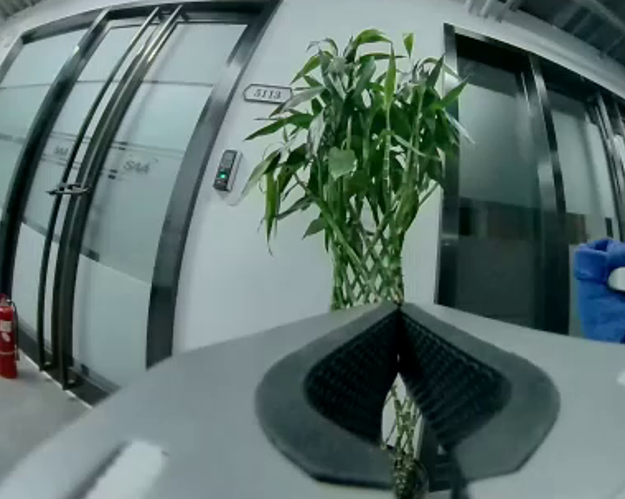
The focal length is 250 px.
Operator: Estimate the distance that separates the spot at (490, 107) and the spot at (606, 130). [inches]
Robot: 44.0 inches
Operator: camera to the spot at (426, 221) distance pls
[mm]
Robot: 1011 millimeters
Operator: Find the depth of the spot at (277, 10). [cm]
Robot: 118.7 centimeters
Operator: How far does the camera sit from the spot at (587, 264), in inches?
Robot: 6.8 inches
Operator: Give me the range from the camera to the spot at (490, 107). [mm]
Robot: 1050 millimeters
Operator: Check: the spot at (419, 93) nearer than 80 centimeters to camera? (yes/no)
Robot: Yes
